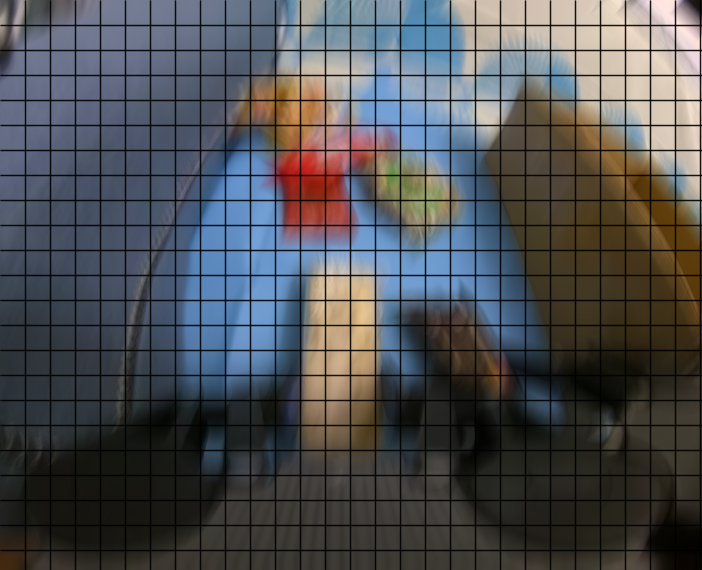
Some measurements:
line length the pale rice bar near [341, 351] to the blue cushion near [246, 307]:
8 centimetres
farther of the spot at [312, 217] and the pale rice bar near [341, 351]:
The spot at [312, 217]
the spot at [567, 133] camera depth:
21 centimetres
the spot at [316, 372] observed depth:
14 centimetres
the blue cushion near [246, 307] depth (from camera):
20 centimetres
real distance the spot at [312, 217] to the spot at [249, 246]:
5 centimetres
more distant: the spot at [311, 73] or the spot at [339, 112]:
The spot at [311, 73]
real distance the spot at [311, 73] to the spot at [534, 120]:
35 centimetres
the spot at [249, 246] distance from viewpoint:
23 centimetres
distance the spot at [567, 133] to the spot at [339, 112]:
24 centimetres
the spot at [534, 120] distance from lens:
26 centimetres
